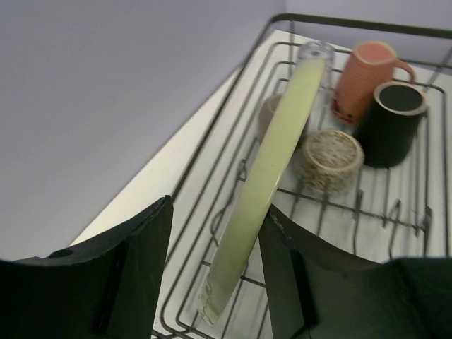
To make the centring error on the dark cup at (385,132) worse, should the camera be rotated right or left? left
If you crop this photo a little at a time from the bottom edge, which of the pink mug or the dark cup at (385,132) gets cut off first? the dark cup
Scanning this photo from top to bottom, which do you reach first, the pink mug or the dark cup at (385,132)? the pink mug
